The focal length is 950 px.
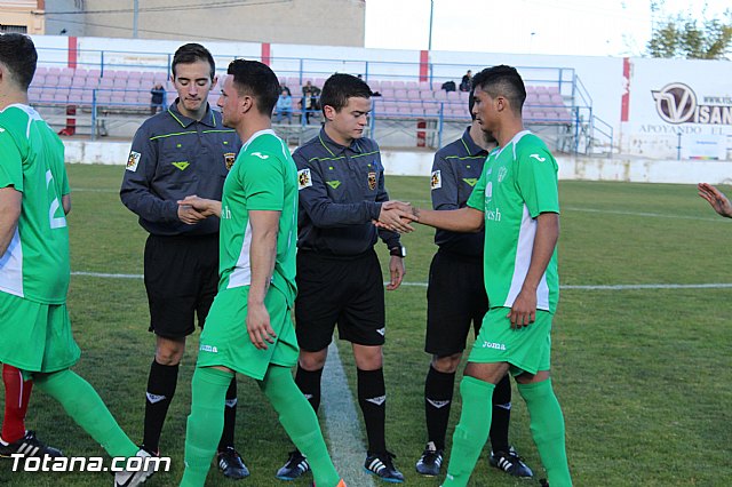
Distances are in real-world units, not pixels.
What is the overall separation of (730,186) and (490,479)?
28.0 meters

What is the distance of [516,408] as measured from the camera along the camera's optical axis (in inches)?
231

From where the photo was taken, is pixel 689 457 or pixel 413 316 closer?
pixel 689 457

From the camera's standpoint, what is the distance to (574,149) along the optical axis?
114ft

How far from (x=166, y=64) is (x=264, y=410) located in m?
32.0

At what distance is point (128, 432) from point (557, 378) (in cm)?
294

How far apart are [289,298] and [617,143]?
3544 centimetres

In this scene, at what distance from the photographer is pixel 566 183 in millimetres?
28391

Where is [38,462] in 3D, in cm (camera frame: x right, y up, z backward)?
(-156, -104, -451)

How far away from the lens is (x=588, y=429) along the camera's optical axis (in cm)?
539

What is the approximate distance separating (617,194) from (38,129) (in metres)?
21.7

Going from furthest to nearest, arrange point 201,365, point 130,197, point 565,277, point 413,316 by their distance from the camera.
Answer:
point 565,277 → point 413,316 → point 130,197 → point 201,365

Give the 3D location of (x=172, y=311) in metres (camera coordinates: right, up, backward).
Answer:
(-0.96, -0.34, -4.68)

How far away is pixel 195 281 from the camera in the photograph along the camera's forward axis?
4.70 m

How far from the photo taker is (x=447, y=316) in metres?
4.85

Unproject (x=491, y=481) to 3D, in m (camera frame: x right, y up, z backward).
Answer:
(0.61, -1.16, -4.60)

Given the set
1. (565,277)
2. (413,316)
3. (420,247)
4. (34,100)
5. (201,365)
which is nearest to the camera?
(201,365)

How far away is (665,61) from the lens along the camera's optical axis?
37969mm

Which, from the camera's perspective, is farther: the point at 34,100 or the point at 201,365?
the point at 34,100

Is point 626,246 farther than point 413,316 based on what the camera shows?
Yes

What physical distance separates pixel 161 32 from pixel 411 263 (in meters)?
43.3

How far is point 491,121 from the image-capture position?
4203 mm

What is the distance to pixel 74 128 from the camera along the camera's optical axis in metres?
33.5
